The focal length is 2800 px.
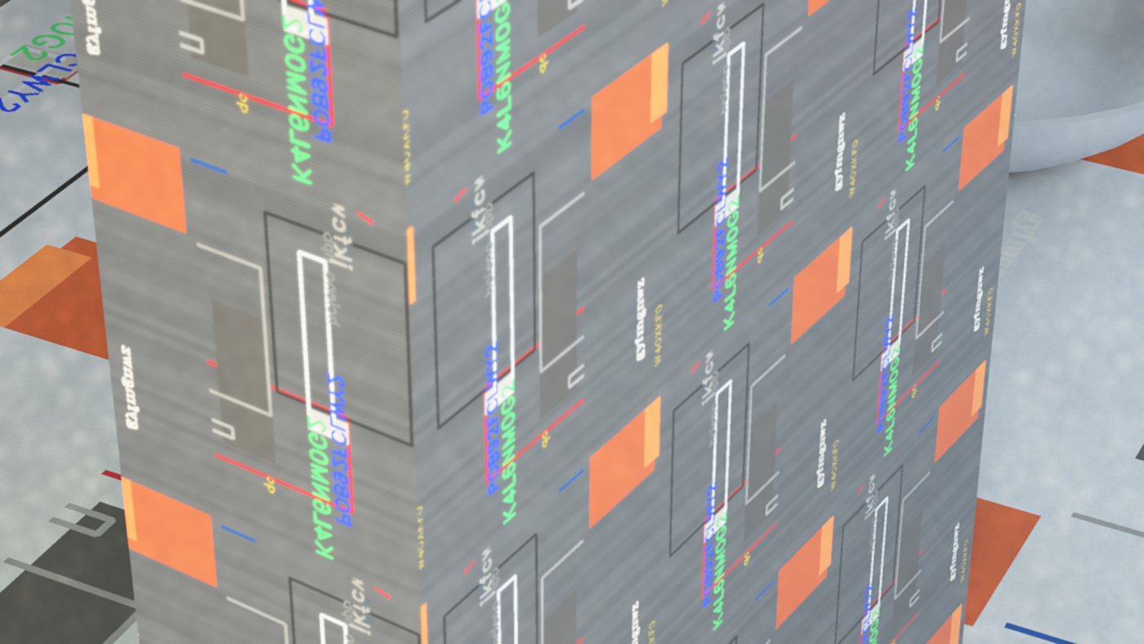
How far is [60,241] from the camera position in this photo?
0.744 m

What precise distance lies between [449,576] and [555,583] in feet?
0.106

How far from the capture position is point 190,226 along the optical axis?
376 millimetres

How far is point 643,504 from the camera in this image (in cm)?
43.5

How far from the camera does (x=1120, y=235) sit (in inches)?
29.40

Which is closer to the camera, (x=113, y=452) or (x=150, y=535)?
(x=150, y=535)

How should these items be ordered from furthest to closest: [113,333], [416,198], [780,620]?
[780,620]
[113,333]
[416,198]

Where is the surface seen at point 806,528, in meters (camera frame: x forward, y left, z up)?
(0.495, -0.042, -0.037)

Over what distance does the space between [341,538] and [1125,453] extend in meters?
0.320

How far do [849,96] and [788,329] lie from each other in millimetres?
40

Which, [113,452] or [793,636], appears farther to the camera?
[113,452]

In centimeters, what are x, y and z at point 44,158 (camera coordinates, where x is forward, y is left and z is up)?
(78.1, 14.7, 4.6)

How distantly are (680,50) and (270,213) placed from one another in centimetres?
6.9

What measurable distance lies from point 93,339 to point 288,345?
338 millimetres

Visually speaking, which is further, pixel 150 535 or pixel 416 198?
pixel 150 535

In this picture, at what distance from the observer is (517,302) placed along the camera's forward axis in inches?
15.03

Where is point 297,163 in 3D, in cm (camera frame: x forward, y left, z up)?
(35.8, 3.5, 2.0)

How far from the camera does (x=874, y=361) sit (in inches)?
19.59

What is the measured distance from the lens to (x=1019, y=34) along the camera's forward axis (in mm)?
508

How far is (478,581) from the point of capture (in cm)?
39.7

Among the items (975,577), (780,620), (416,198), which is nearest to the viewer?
(416,198)

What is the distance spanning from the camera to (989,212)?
523 mm

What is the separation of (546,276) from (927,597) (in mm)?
199
